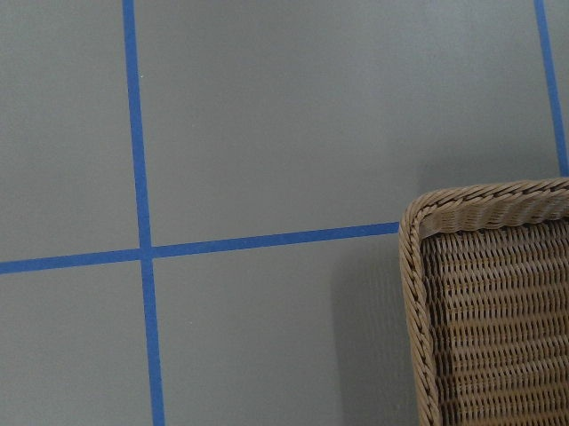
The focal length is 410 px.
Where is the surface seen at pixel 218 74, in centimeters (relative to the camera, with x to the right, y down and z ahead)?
(-6.2, -13.2, 38.8)

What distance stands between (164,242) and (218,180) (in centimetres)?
7.4

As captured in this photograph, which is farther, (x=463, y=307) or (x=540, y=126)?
(x=540, y=126)

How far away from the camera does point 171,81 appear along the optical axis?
0.38 metres

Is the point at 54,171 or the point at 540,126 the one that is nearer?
the point at 54,171

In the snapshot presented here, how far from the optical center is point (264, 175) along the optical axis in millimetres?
383

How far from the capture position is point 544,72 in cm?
41.3

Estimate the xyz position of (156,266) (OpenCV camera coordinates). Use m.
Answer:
(-0.114, 0.047, 0.369)

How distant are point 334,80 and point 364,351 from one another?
256mm

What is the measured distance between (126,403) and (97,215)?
16.7 cm

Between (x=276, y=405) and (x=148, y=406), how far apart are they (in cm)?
11.1

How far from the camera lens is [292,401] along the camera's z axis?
36.7 cm

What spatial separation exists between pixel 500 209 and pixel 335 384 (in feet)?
0.69

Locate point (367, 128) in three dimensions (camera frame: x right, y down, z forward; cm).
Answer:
(7.9, -8.3, 39.4)

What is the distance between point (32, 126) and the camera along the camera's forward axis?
37.1 centimetres

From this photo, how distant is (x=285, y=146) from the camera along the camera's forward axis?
1.268 ft

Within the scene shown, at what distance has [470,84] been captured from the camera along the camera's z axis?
406mm

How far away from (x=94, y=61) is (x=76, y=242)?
0.17m

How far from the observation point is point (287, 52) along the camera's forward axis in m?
0.40

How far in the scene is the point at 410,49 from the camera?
0.40 meters
